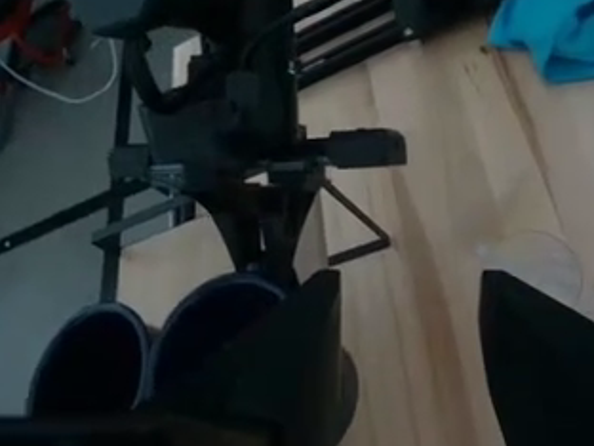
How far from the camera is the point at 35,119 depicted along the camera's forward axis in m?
2.94

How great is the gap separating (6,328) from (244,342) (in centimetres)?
259.5

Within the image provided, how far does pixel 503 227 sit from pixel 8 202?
263.8 centimetres

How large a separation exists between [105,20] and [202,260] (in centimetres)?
24.3

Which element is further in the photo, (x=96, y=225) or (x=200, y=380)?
(x=96, y=225)

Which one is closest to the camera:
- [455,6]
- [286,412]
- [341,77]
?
[286,412]

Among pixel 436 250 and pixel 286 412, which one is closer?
pixel 286 412

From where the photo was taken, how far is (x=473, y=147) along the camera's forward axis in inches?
23.12

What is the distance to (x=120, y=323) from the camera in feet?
1.32

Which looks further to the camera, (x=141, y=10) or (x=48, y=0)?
(x=48, y=0)

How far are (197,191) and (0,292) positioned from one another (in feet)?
8.06

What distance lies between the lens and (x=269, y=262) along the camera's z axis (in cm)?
37.6

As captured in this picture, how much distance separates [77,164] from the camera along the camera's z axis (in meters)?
2.62

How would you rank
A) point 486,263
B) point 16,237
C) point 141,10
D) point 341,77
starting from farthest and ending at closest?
point 16,237
point 341,77
point 486,263
point 141,10

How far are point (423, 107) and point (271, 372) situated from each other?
0.60 meters

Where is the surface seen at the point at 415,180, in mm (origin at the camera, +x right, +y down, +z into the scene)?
(120, -43, 609)

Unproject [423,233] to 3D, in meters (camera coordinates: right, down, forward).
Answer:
(0.121, 0.010, 0.580)

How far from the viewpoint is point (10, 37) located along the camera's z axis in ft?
9.66

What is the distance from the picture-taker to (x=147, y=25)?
29.2 cm

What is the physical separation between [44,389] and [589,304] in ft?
1.30

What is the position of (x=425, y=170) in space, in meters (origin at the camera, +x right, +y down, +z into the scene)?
(0.130, -0.053, 0.608)

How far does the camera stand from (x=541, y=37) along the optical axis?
56.2cm

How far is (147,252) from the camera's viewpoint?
54.5 centimetres
